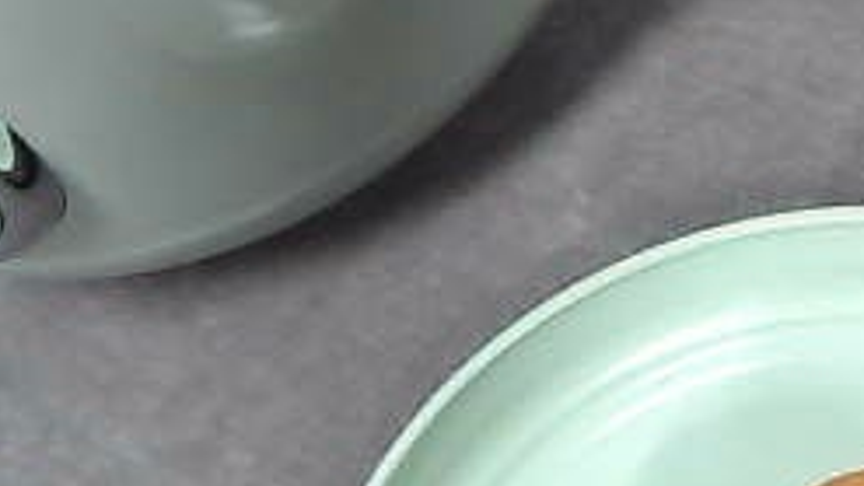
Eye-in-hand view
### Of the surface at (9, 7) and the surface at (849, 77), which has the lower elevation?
surface at (849, 77)

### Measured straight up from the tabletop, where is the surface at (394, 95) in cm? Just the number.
4.6

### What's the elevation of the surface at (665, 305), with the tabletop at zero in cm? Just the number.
2.0

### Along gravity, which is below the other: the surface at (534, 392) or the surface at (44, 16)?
surface at (534, 392)

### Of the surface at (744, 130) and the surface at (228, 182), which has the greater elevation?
surface at (228, 182)

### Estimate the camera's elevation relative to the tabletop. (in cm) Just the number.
30.8

